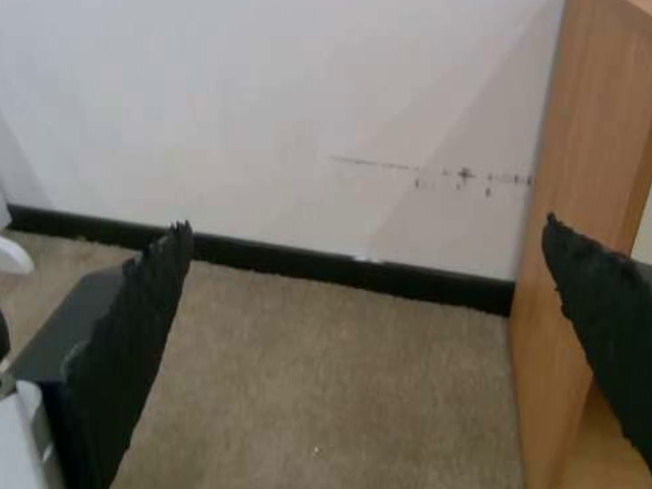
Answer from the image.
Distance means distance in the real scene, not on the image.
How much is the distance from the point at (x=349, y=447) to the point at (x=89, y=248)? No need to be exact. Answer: 67 centimetres
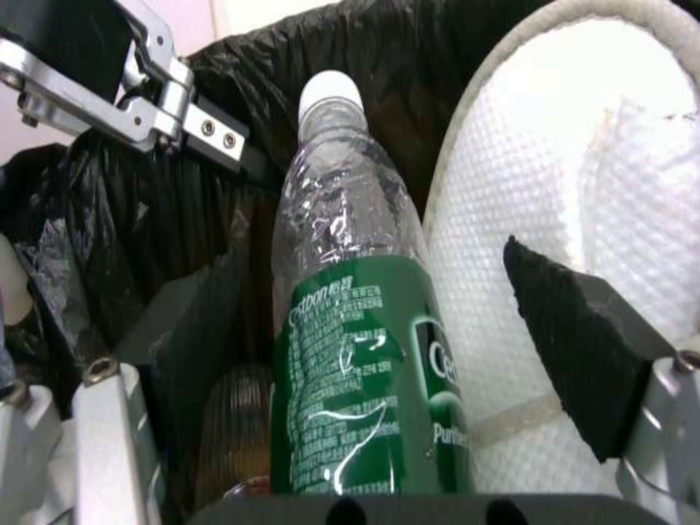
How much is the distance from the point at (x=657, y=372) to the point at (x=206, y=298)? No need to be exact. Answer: 11 centimetres
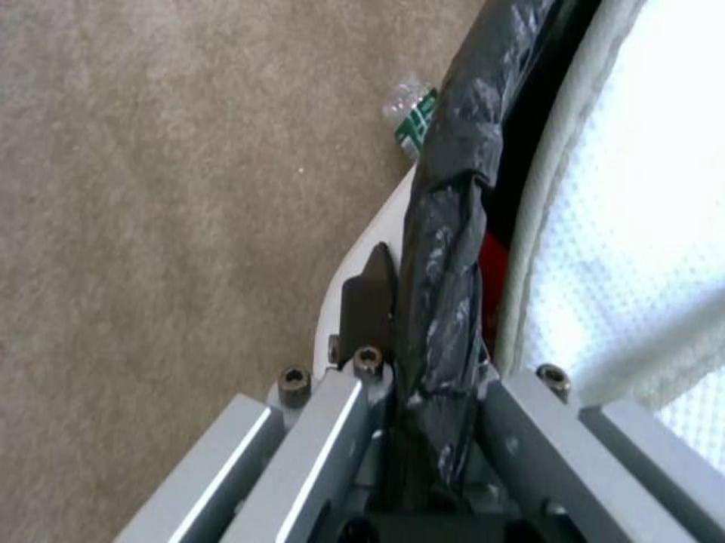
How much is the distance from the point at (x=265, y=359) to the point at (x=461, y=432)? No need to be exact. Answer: 28 centimetres
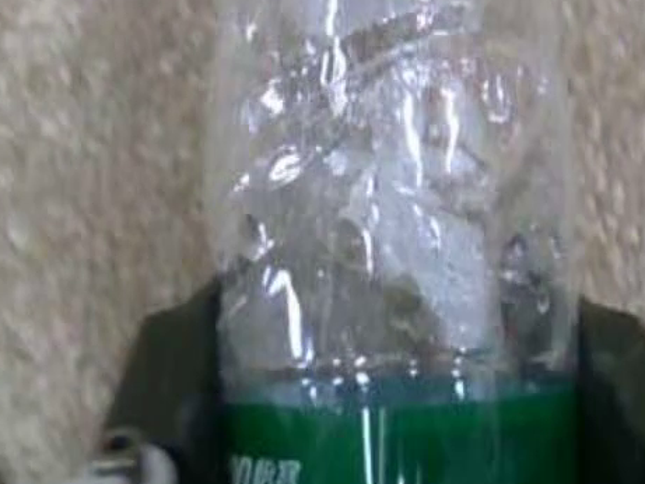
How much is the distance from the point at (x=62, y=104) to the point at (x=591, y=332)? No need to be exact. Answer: 10 centimetres
